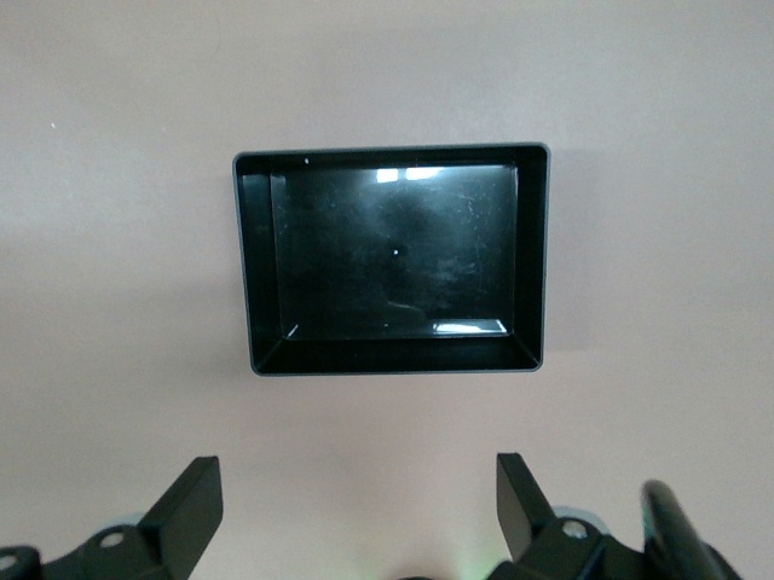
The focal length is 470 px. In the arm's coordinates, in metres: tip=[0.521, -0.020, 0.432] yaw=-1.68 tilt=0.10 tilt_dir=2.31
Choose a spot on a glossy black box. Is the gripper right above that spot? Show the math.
Glossy black box: at (393, 260)
Going straight down, the gripper lands at: (400, 273)
Error right in the picture ≈ -0.009 m
Error up in the picture ≈ 0.016 m
Picture right, in the arm's axes = (cos(yaw), sin(yaw)) = (cos(-1.68), sin(-1.68)) = (-0.109, -0.994)
Picture up, in the arm's axes = (-sin(yaw), cos(yaw)) = (0.994, -0.109)
Move = error right × picture right + error up × picture up = -0.009 × (-0.109, -0.994) + 0.016 × (0.994, -0.109) = (0.017, 0.007) m
Goal = tip + move = (0.521, -0.020) + (0.017, 0.007) = (0.538, -0.013) m
Distance to move = √(0.017² + 0.007²) = 0.018 m
Lined up (within 0.02 m)? 0.018 < 0.02, so yes
